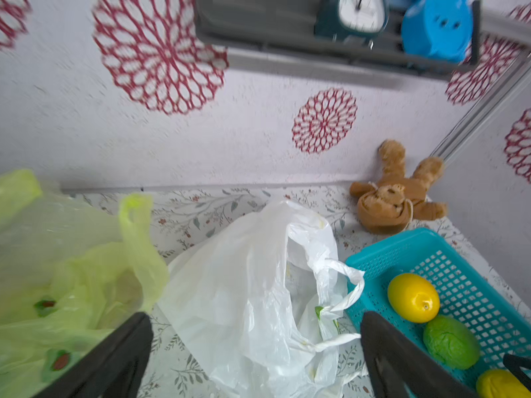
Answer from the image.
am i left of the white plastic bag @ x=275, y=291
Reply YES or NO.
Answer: YES.
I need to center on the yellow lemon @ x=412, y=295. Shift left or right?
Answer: right
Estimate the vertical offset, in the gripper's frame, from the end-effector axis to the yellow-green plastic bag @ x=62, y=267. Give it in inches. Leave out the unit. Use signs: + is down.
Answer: 4.4
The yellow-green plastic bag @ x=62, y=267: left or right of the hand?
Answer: left
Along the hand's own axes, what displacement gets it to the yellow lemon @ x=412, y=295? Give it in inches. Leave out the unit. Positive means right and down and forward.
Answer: (11.0, 9.7, 8.9)
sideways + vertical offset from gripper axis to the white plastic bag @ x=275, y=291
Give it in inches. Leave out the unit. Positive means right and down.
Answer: (0.6, 4.7)
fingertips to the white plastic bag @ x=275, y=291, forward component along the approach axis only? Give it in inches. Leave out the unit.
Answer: 4.8
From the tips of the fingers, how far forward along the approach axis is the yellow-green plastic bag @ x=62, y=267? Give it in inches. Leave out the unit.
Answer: 5.9
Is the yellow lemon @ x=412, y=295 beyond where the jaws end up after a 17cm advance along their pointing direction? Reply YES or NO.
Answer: YES.
